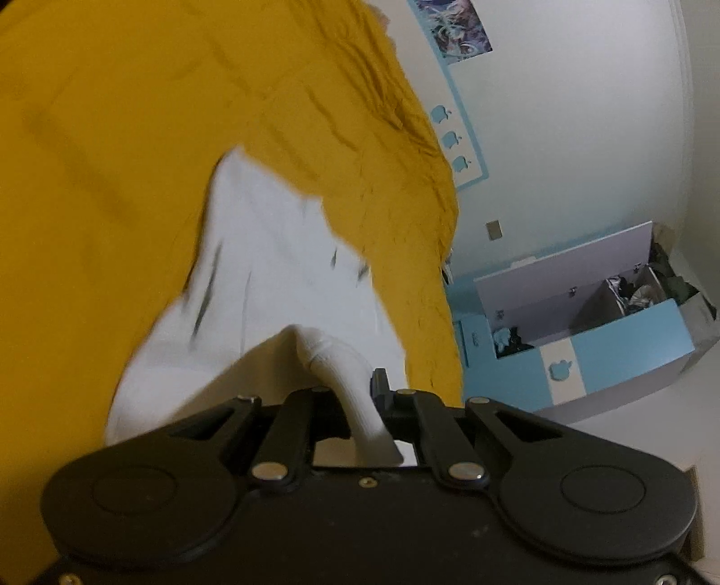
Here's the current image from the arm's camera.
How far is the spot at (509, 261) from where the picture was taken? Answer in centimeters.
I'd estimate 246 cm.
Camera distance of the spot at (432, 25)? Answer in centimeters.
The depth is 131 cm.
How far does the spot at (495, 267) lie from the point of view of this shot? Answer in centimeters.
Maybe 250 cm.
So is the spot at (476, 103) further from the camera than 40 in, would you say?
Yep.
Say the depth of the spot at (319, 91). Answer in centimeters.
78 cm.
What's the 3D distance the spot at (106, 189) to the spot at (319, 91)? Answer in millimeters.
roughly 752 mm
